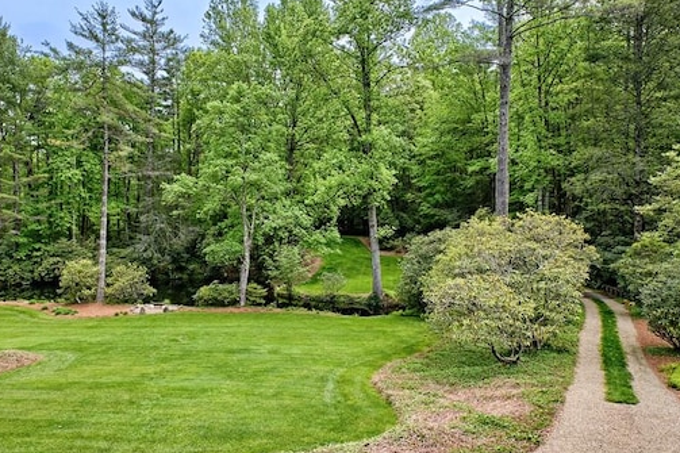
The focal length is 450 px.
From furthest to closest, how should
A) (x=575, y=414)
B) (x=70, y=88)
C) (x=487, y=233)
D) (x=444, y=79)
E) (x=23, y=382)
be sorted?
(x=444, y=79)
(x=70, y=88)
(x=487, y=233)
(x=23, y=382)
(x=575, y=414)

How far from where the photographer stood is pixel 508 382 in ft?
27.6

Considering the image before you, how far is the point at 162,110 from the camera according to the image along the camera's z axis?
30777 millimetres

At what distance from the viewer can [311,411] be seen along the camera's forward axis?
743 cm

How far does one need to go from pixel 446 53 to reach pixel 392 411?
2408 centimetres

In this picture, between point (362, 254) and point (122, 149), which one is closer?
point (122, 149)

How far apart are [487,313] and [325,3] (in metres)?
15.2

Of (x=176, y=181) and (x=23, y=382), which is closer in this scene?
(x=23, y=382)

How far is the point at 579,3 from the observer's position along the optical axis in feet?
46.8

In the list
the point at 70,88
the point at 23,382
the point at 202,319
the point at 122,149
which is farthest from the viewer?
the point at 70,88

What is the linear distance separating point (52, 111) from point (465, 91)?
2699 centimetres

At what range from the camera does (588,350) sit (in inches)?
422

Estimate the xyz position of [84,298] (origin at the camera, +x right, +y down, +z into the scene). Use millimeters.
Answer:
(-11755, 3289, 19636)

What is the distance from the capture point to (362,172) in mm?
17846

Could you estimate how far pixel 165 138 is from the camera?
30.1 metres

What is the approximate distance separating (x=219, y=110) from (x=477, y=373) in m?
14.5

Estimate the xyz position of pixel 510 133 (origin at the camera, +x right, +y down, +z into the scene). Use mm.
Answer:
(9103, -5039, 24783)

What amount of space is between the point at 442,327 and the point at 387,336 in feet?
11.4

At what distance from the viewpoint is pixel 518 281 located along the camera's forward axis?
32.2 ft

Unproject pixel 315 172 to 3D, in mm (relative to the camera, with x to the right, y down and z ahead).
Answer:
(-1151, -2478, 20317)

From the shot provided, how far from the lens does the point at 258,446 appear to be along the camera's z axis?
6.11 meters

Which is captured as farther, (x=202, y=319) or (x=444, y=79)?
(x=444, y=79)

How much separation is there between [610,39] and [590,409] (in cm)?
2006
